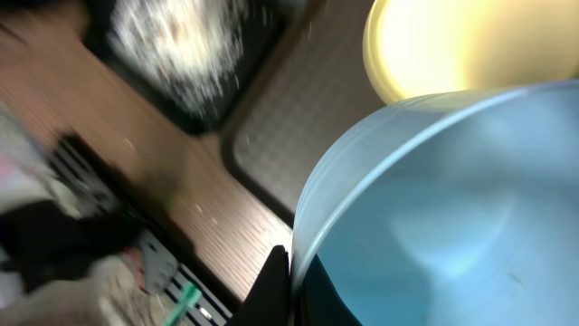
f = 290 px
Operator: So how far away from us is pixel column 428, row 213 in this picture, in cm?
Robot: 13.3
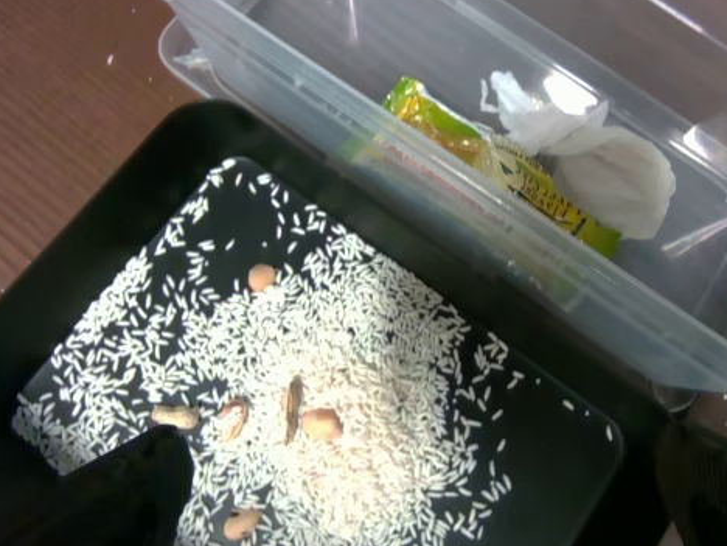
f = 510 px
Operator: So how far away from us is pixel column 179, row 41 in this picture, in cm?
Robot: 28.5
